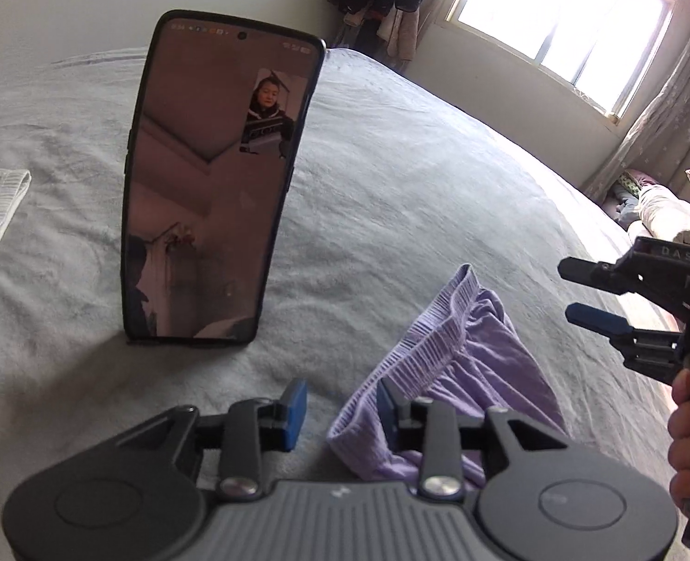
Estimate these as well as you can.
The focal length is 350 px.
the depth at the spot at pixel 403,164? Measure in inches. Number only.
18.5
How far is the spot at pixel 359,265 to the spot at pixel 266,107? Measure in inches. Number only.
6.0
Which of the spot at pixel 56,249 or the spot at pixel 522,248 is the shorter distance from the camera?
spot at pixel 56,249
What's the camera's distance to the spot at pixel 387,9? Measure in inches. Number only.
66.7
